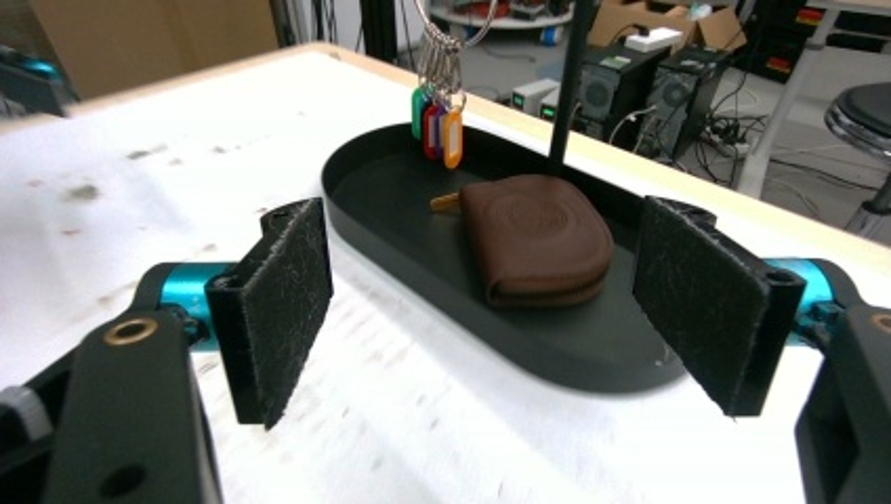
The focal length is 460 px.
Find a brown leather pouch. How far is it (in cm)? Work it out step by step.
Location: (536, 242)
Endpoints: (474, 253), (608, 228)
Span in pixels = √((608 - 474)² + (253 - 228)²) = 136 px
Real span ≈ 8.6 cm
Distance from the camera = focal length × real span / span in pixels = 460 × 8.6 / 136 = 29.1 cm
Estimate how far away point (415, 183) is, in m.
0.378
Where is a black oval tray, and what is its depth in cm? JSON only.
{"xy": [366, 190], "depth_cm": 37.0}
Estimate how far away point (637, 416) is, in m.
0.222
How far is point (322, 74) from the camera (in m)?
0.575
